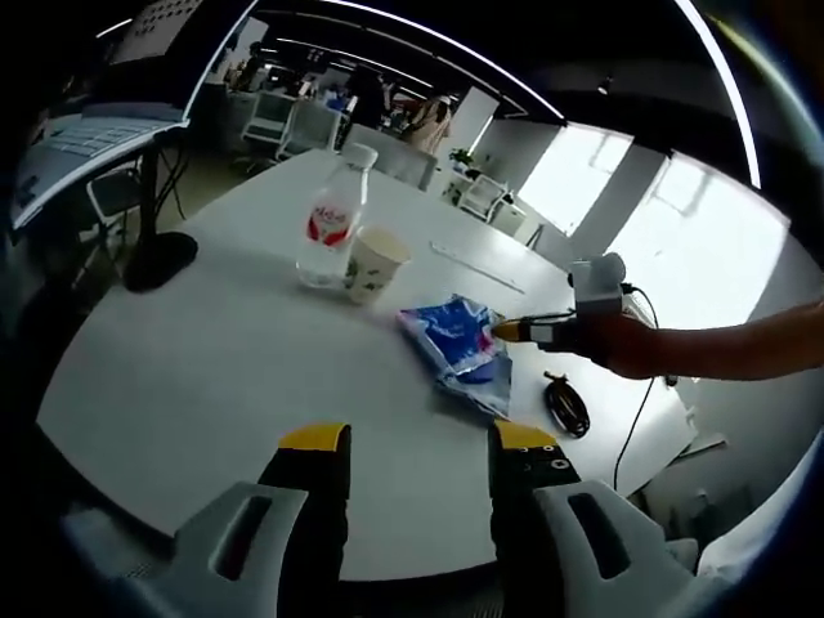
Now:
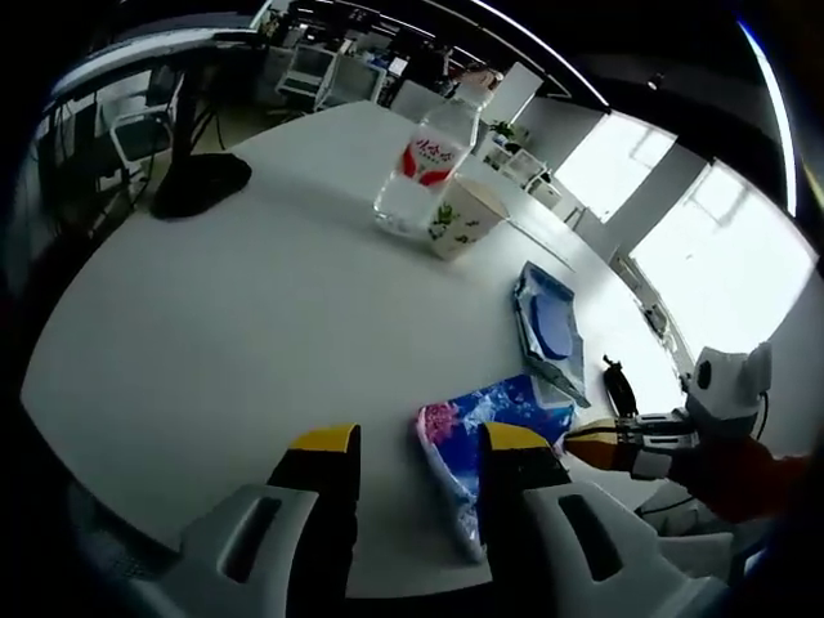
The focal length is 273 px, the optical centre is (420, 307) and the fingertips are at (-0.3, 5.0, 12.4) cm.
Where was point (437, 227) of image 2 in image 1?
[348, 278]
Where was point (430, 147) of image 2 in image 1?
[326, 213]
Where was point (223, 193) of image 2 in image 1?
[177, 267]
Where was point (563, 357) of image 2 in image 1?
[485, 380]
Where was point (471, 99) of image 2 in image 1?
[360, 162]
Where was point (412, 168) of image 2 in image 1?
[316, 232]
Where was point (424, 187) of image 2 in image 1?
[329, 247]
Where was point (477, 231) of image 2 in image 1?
[380, 278]
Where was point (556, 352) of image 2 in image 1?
[474, 376]
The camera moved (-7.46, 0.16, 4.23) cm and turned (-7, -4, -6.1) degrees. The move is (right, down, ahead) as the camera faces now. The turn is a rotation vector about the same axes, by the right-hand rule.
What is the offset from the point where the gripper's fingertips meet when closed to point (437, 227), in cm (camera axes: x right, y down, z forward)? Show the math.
In image 1: (348, 278)
Lens distortion: small
Corrected for the turn = (348, 278) rotated by (7, 4, 6.1) degrees = (372, 238)
Disparity in x = 372 − 437 = -65 px
Pixels from centre = 372 − 420 = -48 px
Depth = (focal length × move right − pixels from centre × move ahead) / disparity = (273 × (-7.46) − (-48) × 4.23) / (-65) = (-2036.58 − (-203.04)) / (-65) = -1833.54 / (-65) = 28.2 cm
Right of the camera ≈ 1.8 cm
Down from the camera ≈ -8.5 cm
Offset = (right, down, depth) − fingertips = (1.8, -8.5, 28.2) − (-0.3, 5.0, 12.4) = (2.1, -13.5, 15.8) cm
Would closing now pinch that exact spot? no
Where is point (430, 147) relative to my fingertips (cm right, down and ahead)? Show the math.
In image 1: (326, 213)
Lens distortion: too large to triangulate
Depth ≈ 20.7 cm
Right of the camera ≈ 0.9 cm
Down from the camera ≈ -13.8 cm
Offset = (right, down, depth) − fingertips = (0.9, -13.8, 20.7) − (-0.3, 5.0, 12.4) = (1.2, -18.8, 8.3) cm
Would closing now pinch that exact spot? no
